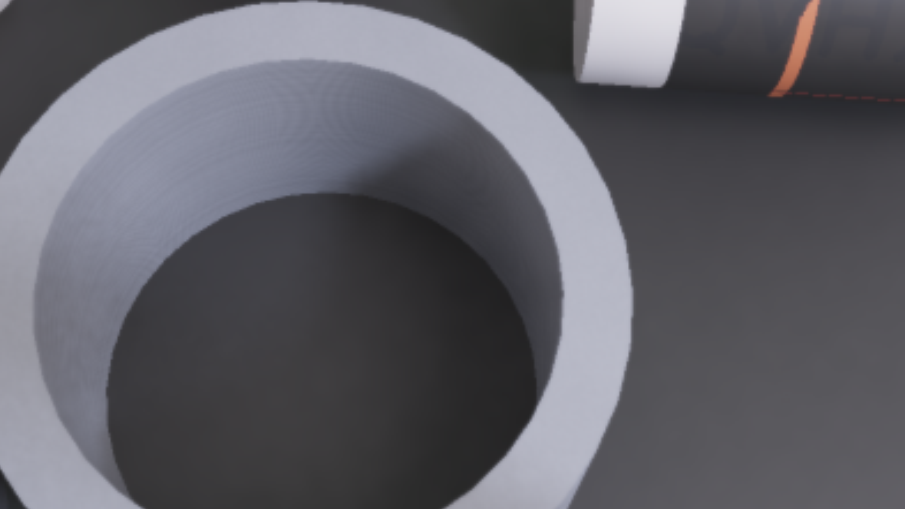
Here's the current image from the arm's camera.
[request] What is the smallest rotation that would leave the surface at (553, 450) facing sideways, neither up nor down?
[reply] 90 degrees
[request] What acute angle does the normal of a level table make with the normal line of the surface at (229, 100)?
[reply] 90 degrees
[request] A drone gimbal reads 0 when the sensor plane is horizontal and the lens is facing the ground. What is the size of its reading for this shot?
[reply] 22 degrees
